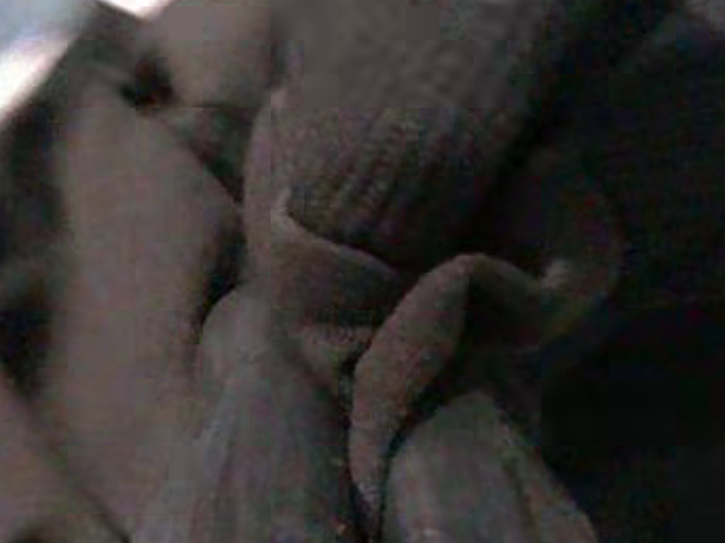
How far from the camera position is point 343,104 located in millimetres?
57

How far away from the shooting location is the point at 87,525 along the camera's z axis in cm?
9.1

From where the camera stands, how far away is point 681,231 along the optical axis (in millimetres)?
75

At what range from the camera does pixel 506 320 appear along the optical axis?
0.196ft

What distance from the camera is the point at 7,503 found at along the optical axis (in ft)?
0.31

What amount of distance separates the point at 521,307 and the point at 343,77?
0.065ft

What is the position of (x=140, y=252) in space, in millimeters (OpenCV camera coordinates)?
(-31, -3, 114)

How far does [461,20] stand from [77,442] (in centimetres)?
7.6

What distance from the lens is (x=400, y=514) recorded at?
5.3 cm

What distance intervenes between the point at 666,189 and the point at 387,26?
0.103ft

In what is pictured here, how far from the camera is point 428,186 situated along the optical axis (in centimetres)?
5.6

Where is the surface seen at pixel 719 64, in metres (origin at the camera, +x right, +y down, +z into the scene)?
(0.029, -0.017, 0.072)

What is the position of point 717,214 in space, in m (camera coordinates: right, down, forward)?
(0.030, -0.005, 0.075)

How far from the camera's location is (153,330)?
0.10 m

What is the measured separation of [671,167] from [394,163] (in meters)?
0.03

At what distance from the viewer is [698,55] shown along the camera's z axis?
7.1cm
